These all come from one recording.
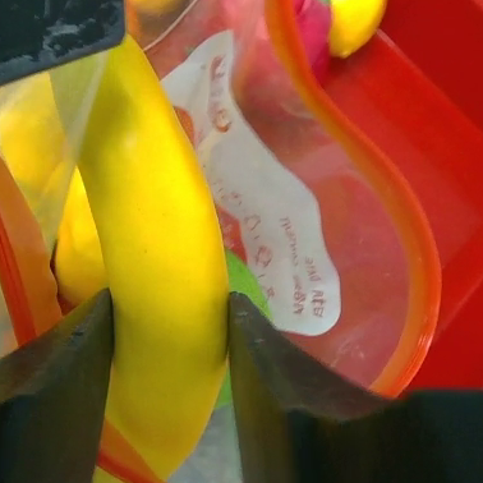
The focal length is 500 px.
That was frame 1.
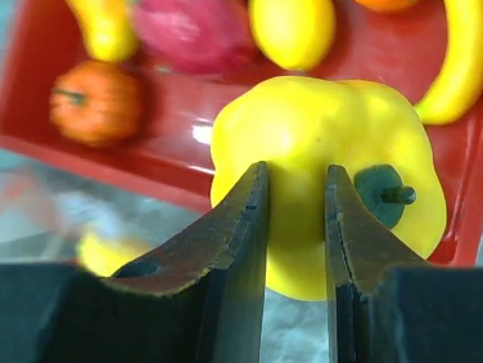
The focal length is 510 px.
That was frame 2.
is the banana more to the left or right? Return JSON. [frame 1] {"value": "left"}
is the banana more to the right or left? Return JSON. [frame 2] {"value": "right"}
